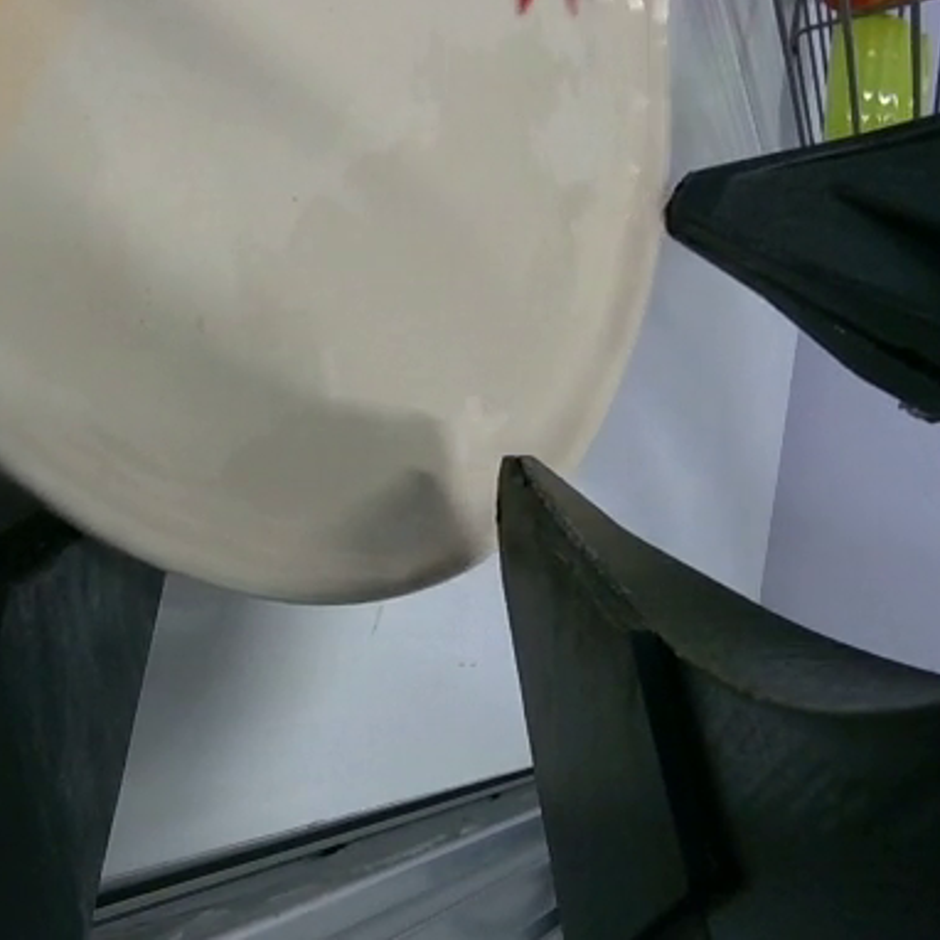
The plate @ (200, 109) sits 2 inches from the gripper's fingertips.
